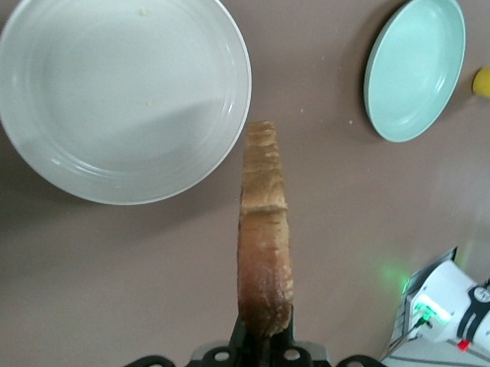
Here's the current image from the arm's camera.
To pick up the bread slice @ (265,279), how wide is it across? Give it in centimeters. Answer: 1.7cm
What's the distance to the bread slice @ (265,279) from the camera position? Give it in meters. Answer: 0.122m
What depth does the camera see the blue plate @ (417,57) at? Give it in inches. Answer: 21.2in
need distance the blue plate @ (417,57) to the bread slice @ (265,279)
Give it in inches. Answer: 19.7in
